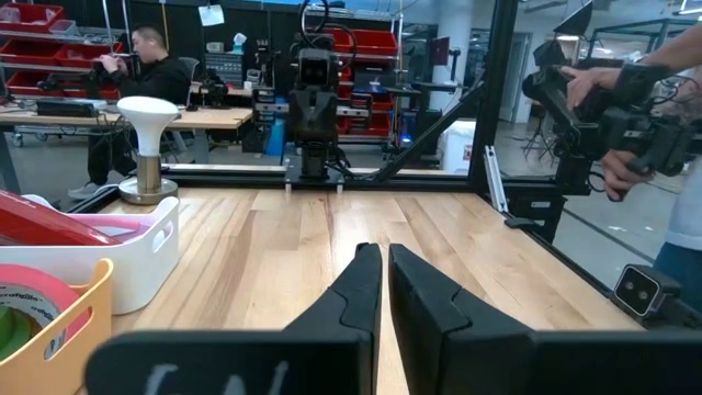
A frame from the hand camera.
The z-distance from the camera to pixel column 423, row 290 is 75 millimeters.
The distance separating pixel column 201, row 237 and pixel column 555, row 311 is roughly 473 millimeters.
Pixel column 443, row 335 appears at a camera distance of 60 millimeters.
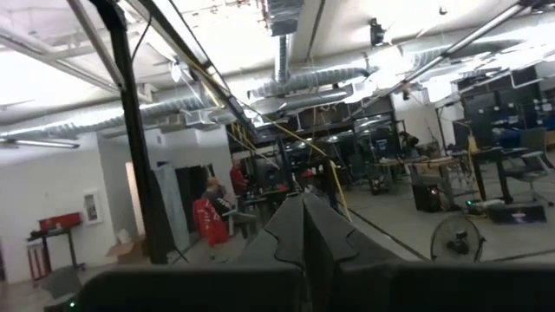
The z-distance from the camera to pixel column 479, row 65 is 4735 millimeters.
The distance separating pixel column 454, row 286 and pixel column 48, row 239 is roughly 5959 millimeters.
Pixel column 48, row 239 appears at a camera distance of 4516 millimeters.
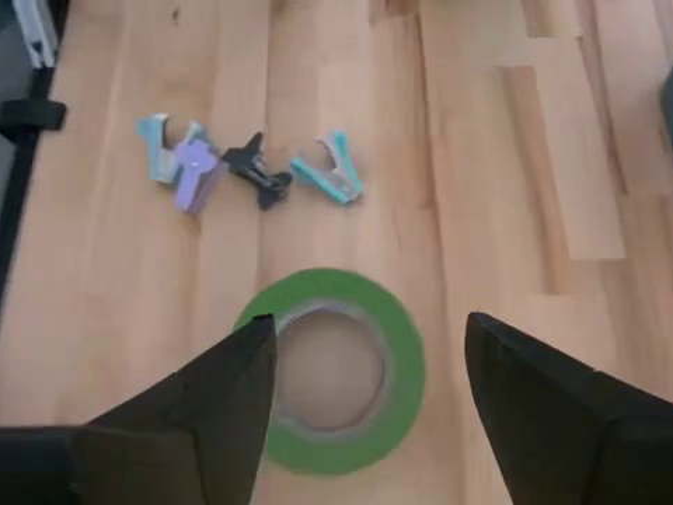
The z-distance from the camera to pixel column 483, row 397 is 97 millimeters.
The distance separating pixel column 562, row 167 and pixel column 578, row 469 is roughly 339 millimeters.
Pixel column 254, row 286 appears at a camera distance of 337 millimeters.
